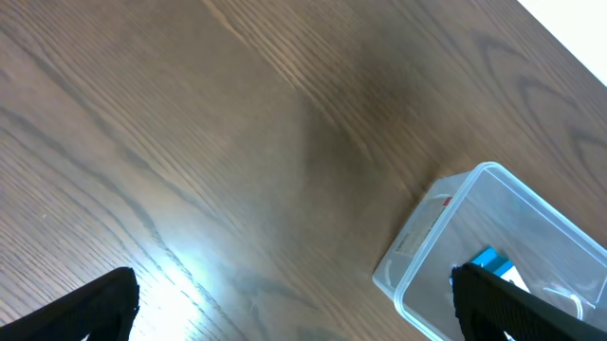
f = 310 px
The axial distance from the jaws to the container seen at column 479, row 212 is 10.9 in.
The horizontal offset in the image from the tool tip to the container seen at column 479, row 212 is 9.3 in right.
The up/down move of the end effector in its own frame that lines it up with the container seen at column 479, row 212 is 6.4 in down.
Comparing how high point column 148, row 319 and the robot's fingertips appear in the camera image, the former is lower.
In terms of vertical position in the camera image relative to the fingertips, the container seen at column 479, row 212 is further up.
